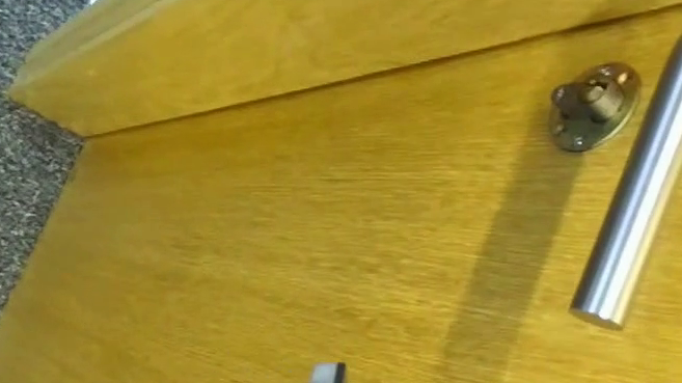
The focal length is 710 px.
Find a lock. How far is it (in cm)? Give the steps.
Location: (595, 102)
Edge pixels: (549, 131), (639, 82)
Size in the image = √((639 − 549)² + (131 − 82)²) = 102 px
Physical size ≈ 4.8 cm
Distance from the camera = focal length × physical size ÷ size in the image = 710 × 4.8 ÷ 102 = 33.4 cm
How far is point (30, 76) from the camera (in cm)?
92.7
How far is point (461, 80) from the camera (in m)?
0.439
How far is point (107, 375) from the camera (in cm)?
65.9
